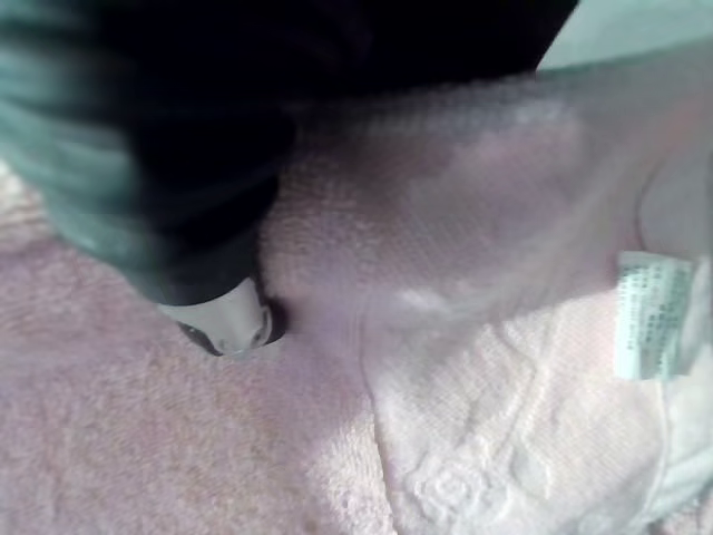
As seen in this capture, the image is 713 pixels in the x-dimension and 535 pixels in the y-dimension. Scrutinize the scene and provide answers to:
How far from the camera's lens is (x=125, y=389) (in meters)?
0.10

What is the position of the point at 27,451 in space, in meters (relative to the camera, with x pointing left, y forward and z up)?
(0.100, 0.102, -0.054)

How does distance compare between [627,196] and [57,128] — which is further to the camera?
[627,196]

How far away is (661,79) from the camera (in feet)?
0.29

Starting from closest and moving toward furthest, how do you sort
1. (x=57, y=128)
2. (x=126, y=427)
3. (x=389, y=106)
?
1. (x=57, y=128)
2. (x=389, y=106)
3. (x=126, y=427)

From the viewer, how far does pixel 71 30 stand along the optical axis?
0.107ft

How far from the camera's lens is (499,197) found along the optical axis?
89 mm

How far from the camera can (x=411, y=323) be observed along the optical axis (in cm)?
9.7

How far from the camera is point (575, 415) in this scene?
0.11 metres

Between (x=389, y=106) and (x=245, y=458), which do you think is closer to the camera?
(x=389, y=106)

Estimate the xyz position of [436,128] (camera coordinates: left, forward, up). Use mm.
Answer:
(-22, 82, 37)

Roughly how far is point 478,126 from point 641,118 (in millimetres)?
53

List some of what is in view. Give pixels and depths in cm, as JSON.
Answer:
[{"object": "white printed label", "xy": [647, 315], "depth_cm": 10.7}]

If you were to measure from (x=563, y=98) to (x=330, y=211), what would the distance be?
0.07 metres

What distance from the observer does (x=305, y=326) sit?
3.69 inches

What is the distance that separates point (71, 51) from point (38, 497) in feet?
0.44

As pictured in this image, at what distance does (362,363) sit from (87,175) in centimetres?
7.9

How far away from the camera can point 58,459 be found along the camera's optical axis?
0.10 meters
